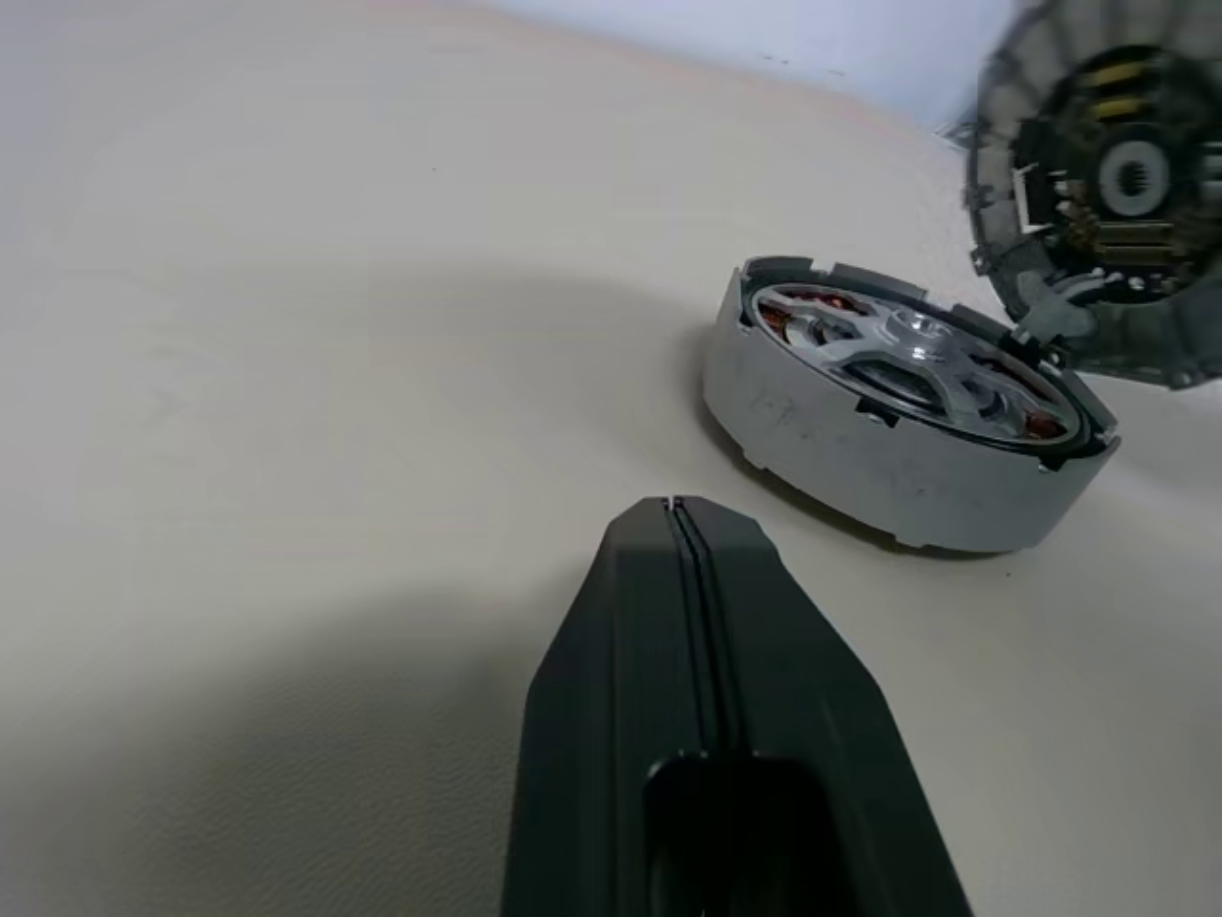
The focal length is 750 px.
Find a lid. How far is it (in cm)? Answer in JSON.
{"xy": [1093, 199], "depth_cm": 15.6}
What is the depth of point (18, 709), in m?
0.095
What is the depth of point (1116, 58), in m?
0.139
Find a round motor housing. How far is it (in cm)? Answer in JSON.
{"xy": [902, 409], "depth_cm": 14.9}
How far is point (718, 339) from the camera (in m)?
0.178
